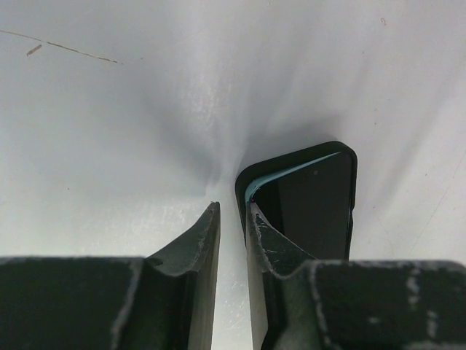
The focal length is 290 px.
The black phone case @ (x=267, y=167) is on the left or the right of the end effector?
right

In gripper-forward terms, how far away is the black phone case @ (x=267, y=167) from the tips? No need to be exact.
2 centimeters

